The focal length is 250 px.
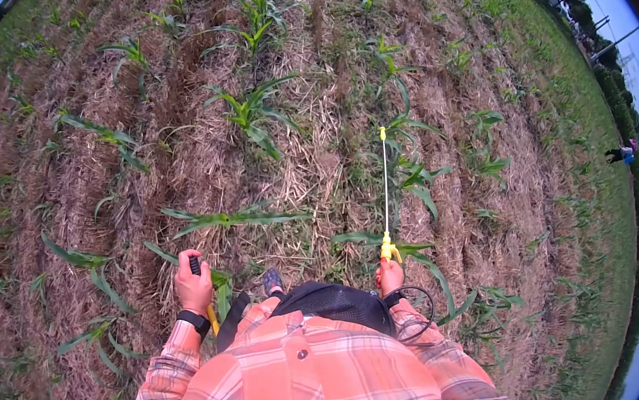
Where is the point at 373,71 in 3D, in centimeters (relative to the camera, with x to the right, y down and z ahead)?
(40.4, -95.1, 162.1)

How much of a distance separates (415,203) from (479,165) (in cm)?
75.3

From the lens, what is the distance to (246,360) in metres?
0.210

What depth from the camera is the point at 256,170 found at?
1299 mm

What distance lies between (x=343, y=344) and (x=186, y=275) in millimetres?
309

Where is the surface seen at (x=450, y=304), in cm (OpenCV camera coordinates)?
(53.7, 41.4, 83.4)

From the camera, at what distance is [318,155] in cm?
135.0

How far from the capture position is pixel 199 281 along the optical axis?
0.394 meters

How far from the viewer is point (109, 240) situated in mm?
991

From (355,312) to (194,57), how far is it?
1619 mm

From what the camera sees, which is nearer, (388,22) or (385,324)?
(385,324)

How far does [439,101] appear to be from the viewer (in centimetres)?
162.7

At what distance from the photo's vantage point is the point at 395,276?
54.7 cm

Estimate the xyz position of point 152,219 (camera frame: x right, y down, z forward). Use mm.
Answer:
(-821, 89, 1014)

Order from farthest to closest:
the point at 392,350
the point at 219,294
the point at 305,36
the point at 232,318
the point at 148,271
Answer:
the point at 305,36
the point at 148,271
the point at 219,294
the point at 232,318
the point at 392,350

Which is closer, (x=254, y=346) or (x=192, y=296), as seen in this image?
(x=254, y=346)

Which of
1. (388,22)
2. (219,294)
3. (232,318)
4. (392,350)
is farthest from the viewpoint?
(388,22)

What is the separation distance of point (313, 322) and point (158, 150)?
1.060m

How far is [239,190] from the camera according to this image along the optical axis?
1.267 meters

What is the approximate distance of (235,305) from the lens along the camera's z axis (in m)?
0.526

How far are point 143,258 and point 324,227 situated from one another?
3.002 feet

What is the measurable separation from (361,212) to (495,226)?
1.199 metres

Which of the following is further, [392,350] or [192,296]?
[192,296]
